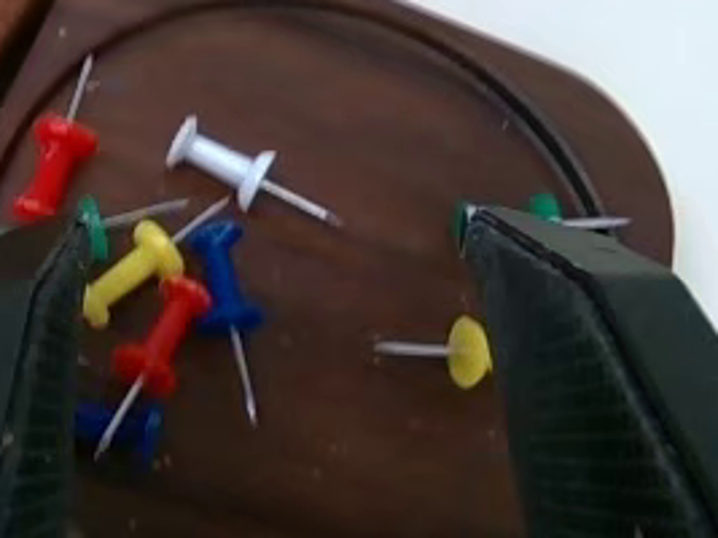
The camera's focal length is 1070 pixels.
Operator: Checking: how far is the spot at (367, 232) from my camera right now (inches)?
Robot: 5
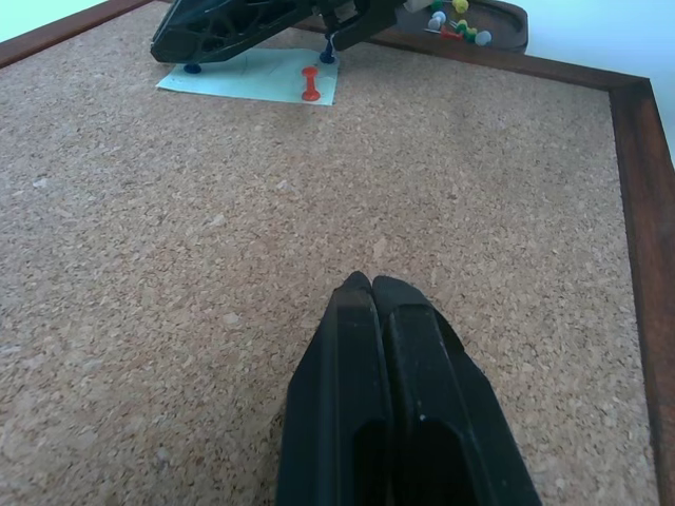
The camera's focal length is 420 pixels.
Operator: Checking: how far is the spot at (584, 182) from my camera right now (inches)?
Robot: 6
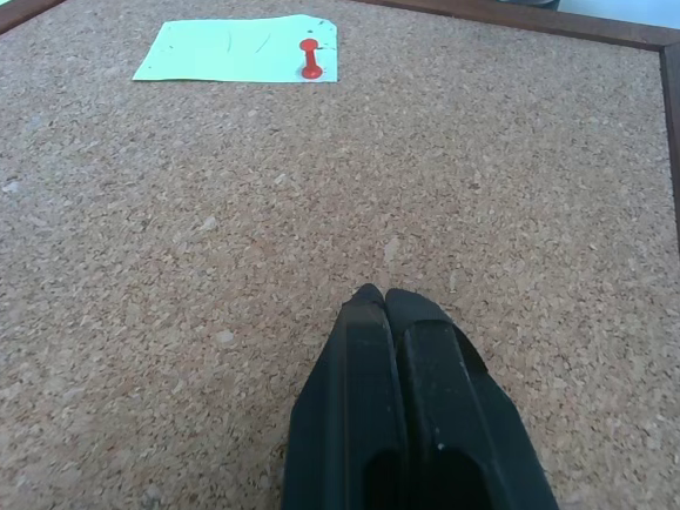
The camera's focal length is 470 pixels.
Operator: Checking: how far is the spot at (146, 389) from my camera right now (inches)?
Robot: 4
